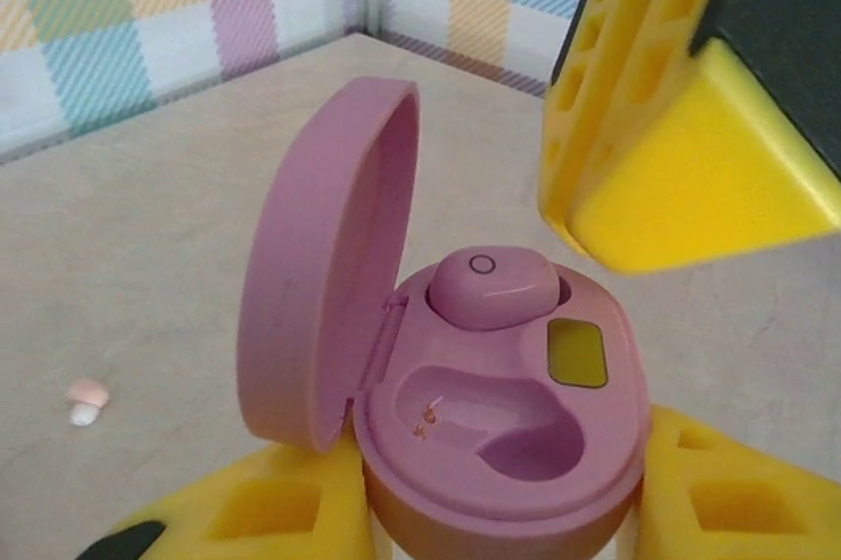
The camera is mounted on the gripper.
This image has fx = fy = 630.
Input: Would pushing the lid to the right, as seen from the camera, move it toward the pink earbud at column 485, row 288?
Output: yes
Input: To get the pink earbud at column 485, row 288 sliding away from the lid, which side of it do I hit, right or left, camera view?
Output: left
